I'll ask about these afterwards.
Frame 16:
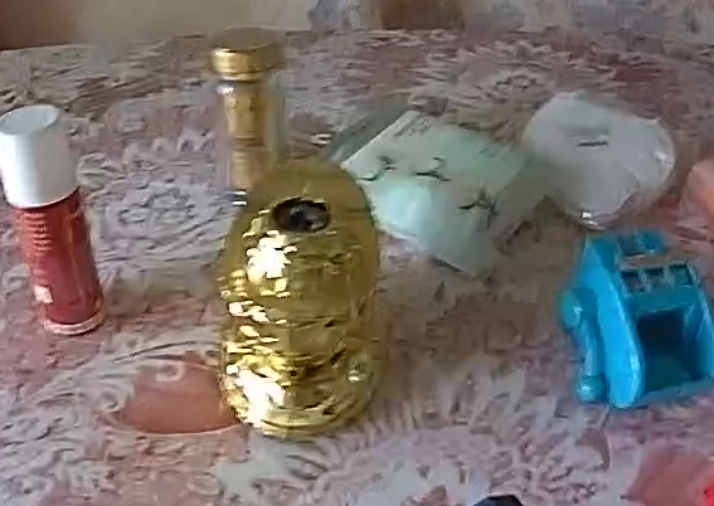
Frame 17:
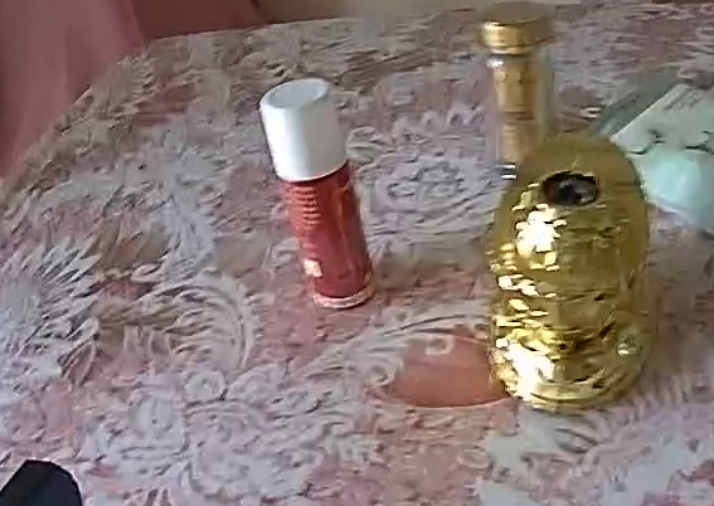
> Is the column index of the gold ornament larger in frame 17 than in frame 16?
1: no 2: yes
2: yes
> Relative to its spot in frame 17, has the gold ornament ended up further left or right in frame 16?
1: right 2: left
2: left
